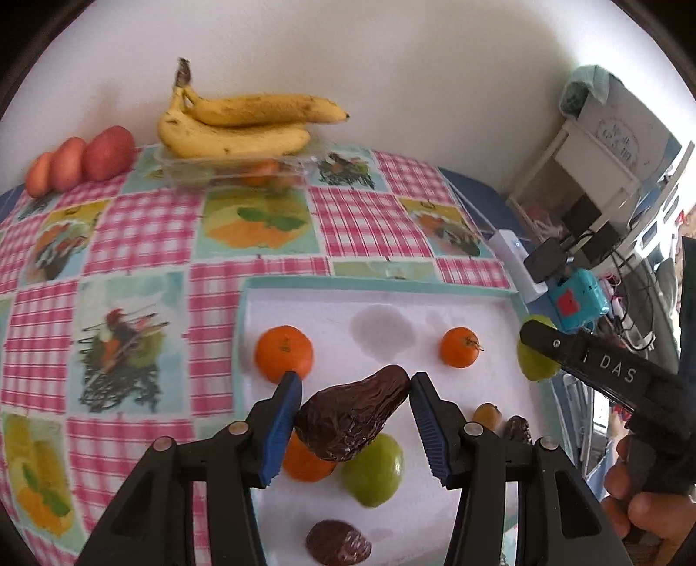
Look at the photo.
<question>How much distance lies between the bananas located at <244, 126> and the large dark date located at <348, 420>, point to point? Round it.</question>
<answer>0.31 meters</answer>
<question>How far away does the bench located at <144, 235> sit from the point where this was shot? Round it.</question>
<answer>0.19 meters</answer>
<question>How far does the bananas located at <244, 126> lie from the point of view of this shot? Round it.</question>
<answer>0.23 meters</answer>
